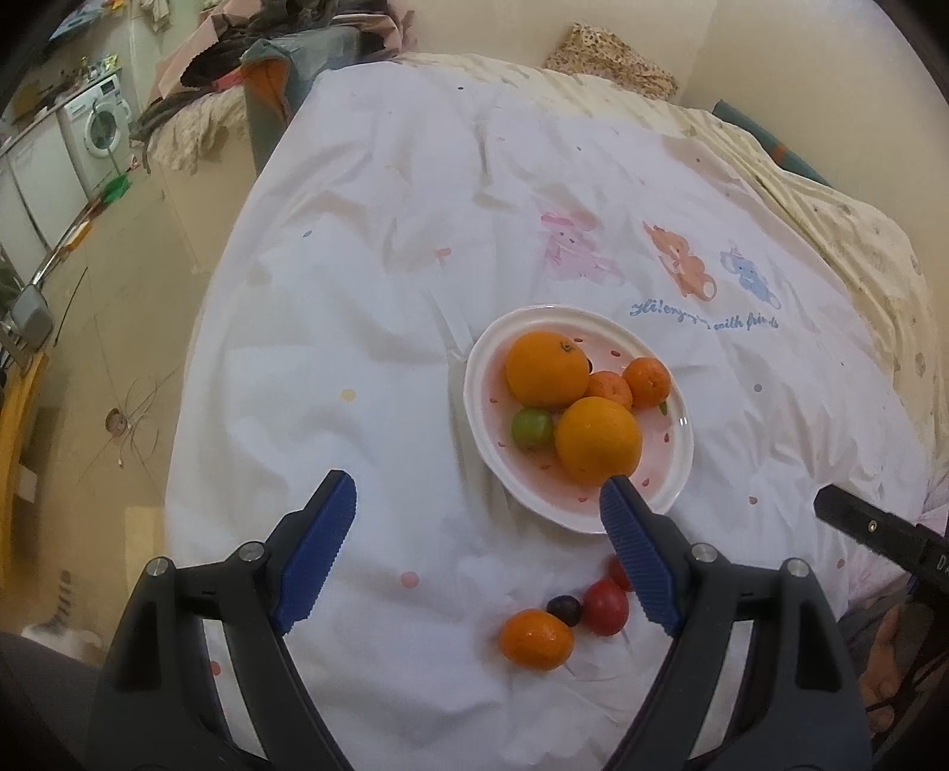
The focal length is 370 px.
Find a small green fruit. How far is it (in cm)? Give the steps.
Position in the image: (530, 427)
Endpoints: (529, 450), (533, 409)
Apparent span = sqrt((533 - 529)**2 + (450 - 409)**2) = 41 px
Physical span ~ 2.9 cm
Distance = focal length * physical span / apparent span = 370 * 2.9 / 41 = 26.2 cm
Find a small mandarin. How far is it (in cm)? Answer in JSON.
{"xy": [535, 640], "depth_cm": 16.1}
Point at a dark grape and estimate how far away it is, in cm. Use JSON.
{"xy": [564, 609], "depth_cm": 19.3}
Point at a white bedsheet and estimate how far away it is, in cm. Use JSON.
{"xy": [368, 331], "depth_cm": 26.8}
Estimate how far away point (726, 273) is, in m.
0.427
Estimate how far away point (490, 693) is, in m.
0.155
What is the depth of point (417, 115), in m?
0.478
